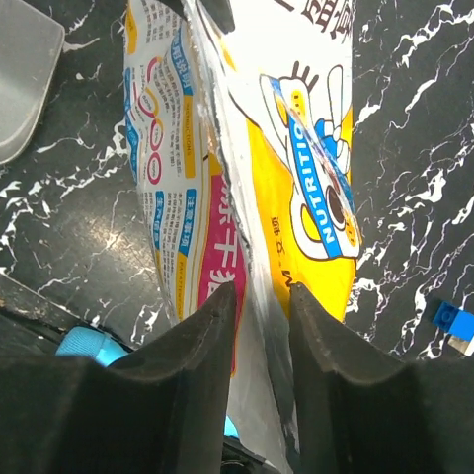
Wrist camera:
Locate a small blue block and estimate the distance from the camera (cm).

[443, 314], 48.4 centimeters

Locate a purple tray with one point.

purple tray not visible

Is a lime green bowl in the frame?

no

